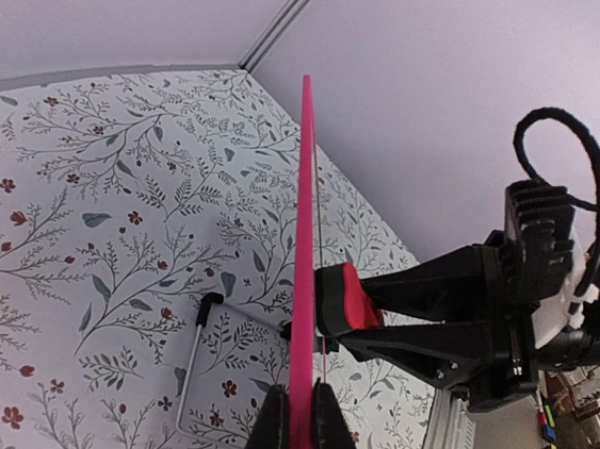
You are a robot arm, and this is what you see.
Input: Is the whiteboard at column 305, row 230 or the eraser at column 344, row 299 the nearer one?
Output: whiteboard
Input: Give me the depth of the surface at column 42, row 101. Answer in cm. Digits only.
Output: 35
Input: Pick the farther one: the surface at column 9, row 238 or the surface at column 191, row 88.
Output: surface at column 191, row 88
